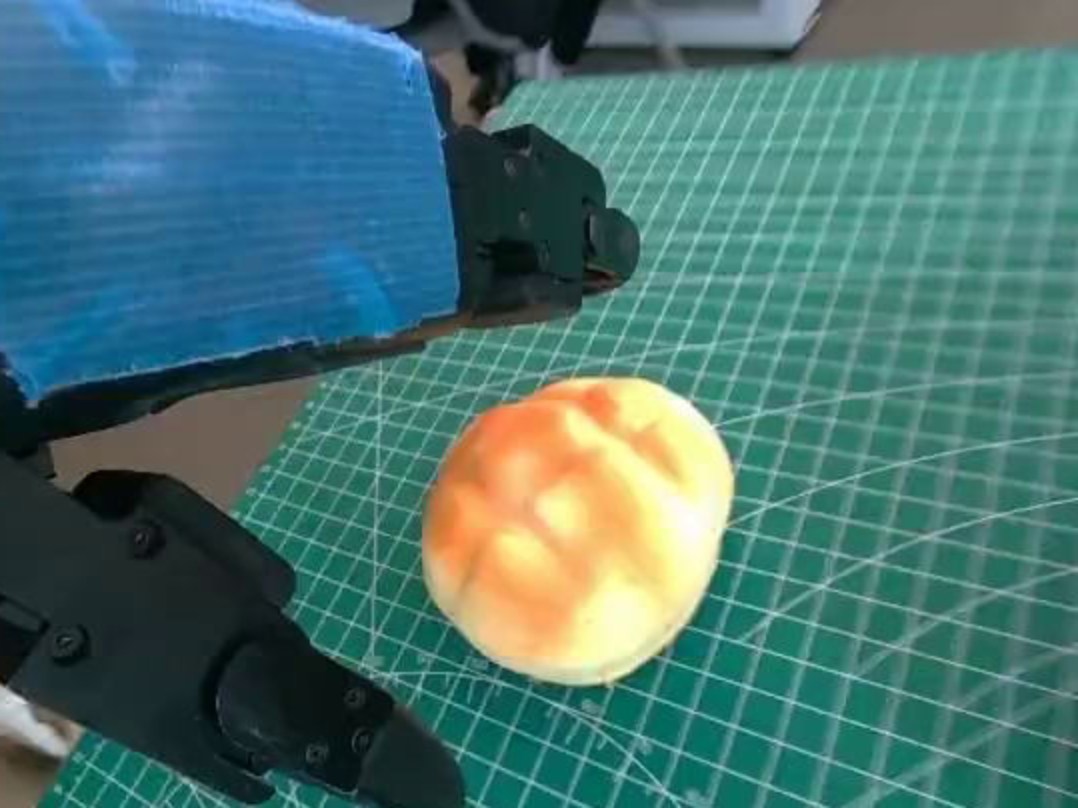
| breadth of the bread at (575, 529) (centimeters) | 7 |
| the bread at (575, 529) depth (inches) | 7 |
